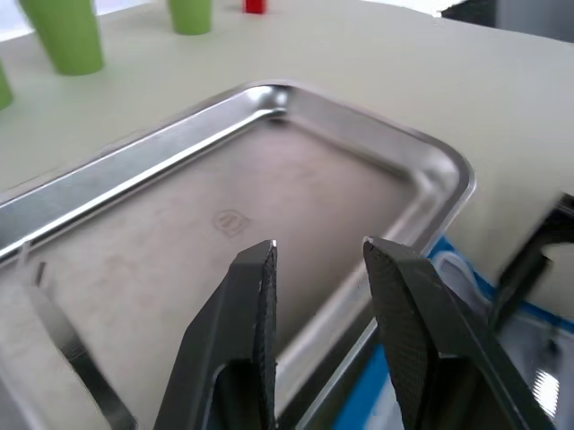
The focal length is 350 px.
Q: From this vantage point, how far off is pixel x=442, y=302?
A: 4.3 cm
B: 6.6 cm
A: B
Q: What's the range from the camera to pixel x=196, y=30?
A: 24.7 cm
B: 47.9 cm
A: B
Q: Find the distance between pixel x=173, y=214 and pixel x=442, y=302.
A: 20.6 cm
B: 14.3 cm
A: A
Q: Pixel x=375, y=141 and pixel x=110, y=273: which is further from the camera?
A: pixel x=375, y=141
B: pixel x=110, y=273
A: A
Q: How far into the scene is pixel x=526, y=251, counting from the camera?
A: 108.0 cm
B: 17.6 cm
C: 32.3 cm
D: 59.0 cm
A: B
